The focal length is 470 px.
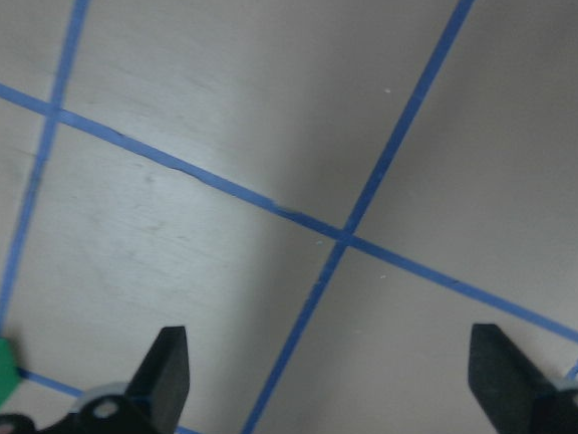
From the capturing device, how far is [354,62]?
13.20 inches

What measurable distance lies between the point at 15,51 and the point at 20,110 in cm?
4.1

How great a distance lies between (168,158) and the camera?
361 mm

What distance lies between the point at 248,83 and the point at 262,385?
26.1 centimetres

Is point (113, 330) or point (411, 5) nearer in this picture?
point (411, 5)

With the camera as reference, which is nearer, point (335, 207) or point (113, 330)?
point (335, 207)

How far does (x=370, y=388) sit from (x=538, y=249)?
0.610ft

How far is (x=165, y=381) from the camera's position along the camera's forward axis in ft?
0.39

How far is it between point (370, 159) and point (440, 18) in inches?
4.23

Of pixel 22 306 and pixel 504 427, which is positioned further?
pixel 22 306

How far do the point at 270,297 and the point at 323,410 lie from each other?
0.406ft

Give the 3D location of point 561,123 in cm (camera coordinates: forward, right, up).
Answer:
(34.3, 20.1, 6.9)

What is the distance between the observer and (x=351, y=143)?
35.3 centimetres

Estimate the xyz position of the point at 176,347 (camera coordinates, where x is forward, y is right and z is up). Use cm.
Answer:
(13.1, -3.1, -3.6)

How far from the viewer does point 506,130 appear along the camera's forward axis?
0.35m

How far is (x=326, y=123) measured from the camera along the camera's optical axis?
34.9cm

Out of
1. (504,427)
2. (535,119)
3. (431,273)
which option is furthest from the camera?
(431,273)

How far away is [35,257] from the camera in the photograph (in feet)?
1.28

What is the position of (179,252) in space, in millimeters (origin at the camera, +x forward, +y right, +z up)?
(385, -90, -29)

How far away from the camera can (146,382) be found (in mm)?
111

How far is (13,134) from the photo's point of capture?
0.36m

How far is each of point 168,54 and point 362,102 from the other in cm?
14.4

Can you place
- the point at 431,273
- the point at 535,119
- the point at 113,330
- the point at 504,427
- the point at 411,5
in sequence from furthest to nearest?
1. the point at 113,330
2. the point at 431,273
3. the point at 535,119
4. the point at 411,5
5. the point at 504,427
